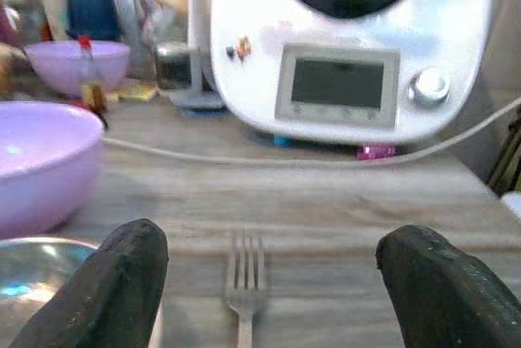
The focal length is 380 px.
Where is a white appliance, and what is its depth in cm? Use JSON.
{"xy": [303, 71], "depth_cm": 39.1}
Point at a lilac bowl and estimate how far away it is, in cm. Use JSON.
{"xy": [17, 183], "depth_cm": 19.1}
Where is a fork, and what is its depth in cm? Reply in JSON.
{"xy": [246, 277], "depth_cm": 21.0}
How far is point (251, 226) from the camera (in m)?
0.257
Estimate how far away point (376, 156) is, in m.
0.373
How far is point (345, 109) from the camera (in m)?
0.381
